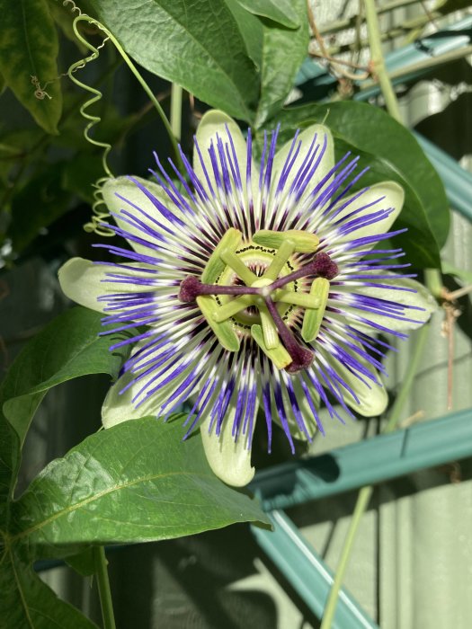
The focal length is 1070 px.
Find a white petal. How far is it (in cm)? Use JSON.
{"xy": [94, 282], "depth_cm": 22.8}
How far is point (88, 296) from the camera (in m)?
0.229
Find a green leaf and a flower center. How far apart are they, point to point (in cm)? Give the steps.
Green leaf: at (129, 490), depth ≈ 21.3 cm
Flower center: at (263, 292), depth ≈ 22.0 cm
Gap in the image plane ≈ 4.8 cm
Depth gap = 22.0 - 21.3 = 0.7 cm
Straight-line distance = √(gap in the image plane² + depth gap²) = √(4.8² + 0.7²) = 4.9 cm
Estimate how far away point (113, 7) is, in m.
0.225
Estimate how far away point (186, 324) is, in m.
0.232
